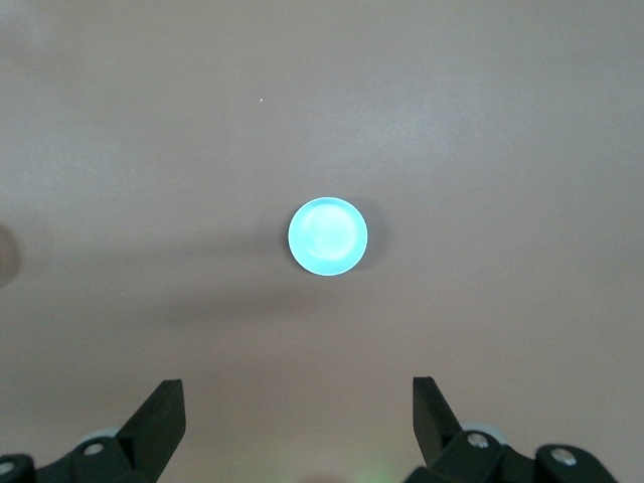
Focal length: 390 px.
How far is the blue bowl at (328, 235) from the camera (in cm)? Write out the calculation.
Physical size ~ 12.5 cm
Opposite edges: (287, 236), (367, 236)
Size in the image = 367 - 287 = 80 px
Depth = focal length * physical size / size in the image = 390 * 12.5 / 80 = 60.9 cm
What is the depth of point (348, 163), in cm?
61.0
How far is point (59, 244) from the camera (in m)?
0.648
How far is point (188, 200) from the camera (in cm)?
62.9
